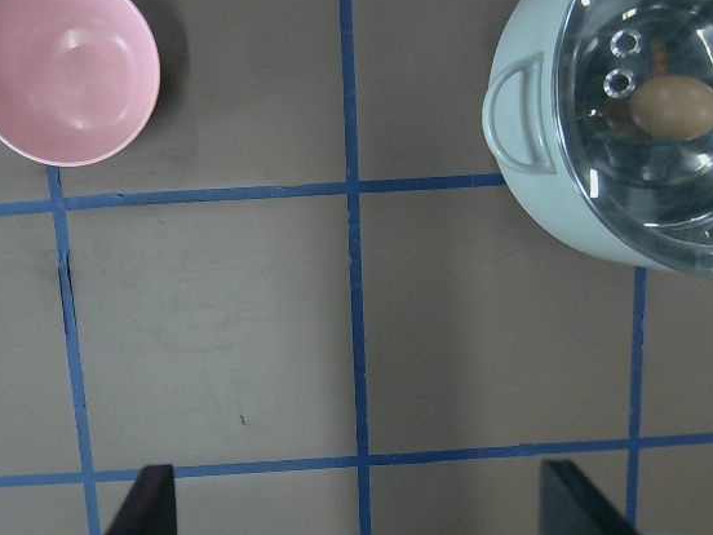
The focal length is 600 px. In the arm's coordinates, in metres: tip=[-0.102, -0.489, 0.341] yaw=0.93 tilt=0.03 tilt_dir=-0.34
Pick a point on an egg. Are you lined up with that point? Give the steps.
Egg: pixel (673, 105)
Where the gripper would land: (316, 273)
Offset right in the image ≈ 0.250 m
Offset up in the image ≈ 0.129 m
Image right, in the arm's axes = (cos(yaw), sin(yaw)) = (cos(0.93), sin(0.93)) = (0.598, 0.802)
Image up, in the arm's axes = (-sin(yaw), cos(yaw)) = (-0.802, 0.598)
Move = offset right × image right + offset up × image up = 0.250 × (0.598, 0.802) + 0.129 × (-0.802, 0.598) = (0.046, 0.278) m
New position = tip + move = (-0.102, -0.489) + (0.046, 0.278) = (-0.056, -0.211) m
Length of the move = √(0.046² + 0.278²) = 0.282 m
Lined up (within 0.02 m)? 0.282 ≥ 0.02, so no
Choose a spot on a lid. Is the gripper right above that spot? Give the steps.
Lid: pixel (636, 45)
Where the gripper would land: (316, 273)
Offset right in the image ≈ 0.236 m
Offset up in the image ≈ 0.175 m
Image right, in the arm's axes = (cos(yaw), sin(yaw)) = (cos(0.93), sin(0.93)) = (0.598, 0.802)
Image up, in the arm's axes = (-sin(yaw), cos(yaw)) = (-0.802, 0.598)
Move = offset right × image right + offset up × image up = 0.236 × (0.598, 0.802) + 0.175 × (-0.802, 0.598) = (0.001, 0.294) m
New position = tip + move = (-0.102, -0.489) + (0.001, 0.294) = (-0.101, -0.195) m
Length of the move = √(0.001² + 0.294²) = 0.294 m
Lined up (within 0.02 m)? 0.294 ≥ 0.02, so no
